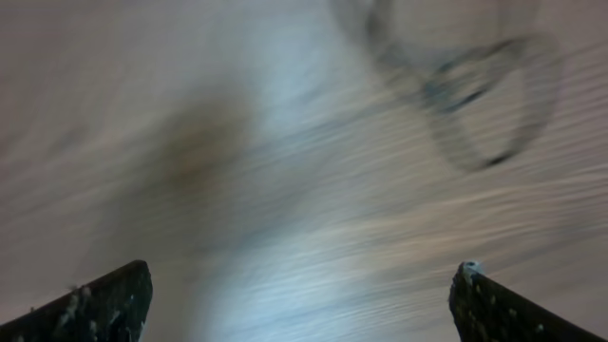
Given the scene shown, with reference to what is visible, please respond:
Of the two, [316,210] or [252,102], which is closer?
[252,102]

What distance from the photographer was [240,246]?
0.866ft

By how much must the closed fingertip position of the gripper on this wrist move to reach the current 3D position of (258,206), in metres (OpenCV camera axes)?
(-0.038, -0.004, 0.165)

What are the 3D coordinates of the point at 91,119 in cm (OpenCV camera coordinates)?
(-15.8, -3.9, 22.7)

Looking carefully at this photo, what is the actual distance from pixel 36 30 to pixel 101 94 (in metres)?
0.056

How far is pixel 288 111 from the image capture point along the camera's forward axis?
25.1cm

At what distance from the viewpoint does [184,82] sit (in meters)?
0.234

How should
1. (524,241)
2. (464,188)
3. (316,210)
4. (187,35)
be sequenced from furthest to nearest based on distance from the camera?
1. (524,241)
2. (464,188)
3. (316,210)
4. (187,35)

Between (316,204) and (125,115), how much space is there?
166mm

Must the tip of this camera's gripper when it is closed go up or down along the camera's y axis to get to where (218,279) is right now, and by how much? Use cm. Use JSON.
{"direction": "down", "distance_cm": 5.9}

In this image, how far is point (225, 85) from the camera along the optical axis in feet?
0.783

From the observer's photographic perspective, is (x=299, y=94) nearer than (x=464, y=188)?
Yes

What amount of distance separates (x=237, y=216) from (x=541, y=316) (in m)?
0.222

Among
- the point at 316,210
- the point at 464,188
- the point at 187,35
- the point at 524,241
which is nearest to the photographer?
the point at 187,35

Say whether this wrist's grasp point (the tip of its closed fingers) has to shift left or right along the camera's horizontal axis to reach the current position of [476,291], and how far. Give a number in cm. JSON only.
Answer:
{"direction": "right", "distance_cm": 4.7}

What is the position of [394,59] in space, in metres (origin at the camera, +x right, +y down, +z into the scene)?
(0.075, -0.094, 0.258)

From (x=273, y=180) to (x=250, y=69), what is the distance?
0.294ft

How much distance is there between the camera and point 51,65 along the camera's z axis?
0.217m

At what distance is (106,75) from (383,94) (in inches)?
8.46

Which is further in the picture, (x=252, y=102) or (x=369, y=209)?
(x=369, y=209)

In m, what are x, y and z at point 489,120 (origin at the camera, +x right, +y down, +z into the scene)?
(0.171, -0.048, 0.284)

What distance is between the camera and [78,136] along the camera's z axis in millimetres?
228

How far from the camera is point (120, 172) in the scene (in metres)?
0.237

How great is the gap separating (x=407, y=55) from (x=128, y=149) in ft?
0.777

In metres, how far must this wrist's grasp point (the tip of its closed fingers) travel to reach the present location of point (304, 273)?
0.192

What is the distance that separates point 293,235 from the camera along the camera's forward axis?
0.887 feet

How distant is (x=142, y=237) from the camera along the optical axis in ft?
0.815
